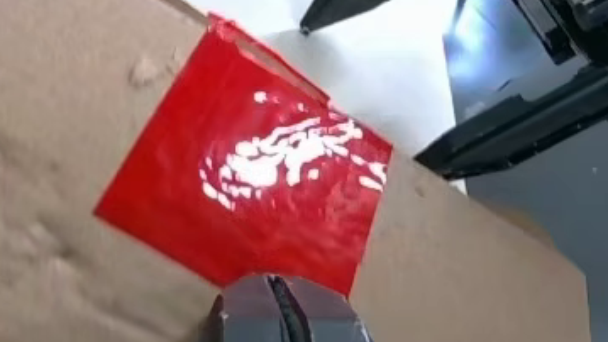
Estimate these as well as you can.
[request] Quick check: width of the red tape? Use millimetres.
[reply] approximately 45 millimetres
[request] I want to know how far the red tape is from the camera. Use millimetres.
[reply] approximately 121 millimetres
